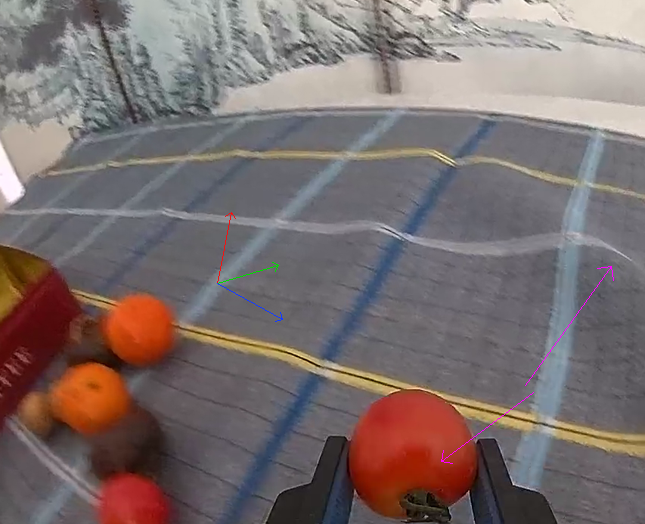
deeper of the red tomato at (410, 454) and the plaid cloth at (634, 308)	the plaid cloth
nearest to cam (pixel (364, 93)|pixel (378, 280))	pixel (378, 280)
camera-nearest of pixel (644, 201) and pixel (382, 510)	pixel (382, 510)
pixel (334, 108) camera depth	537 mm
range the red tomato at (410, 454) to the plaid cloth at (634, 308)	149 mm
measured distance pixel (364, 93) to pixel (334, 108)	180 mm
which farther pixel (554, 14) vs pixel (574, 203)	pixel (554, 14)
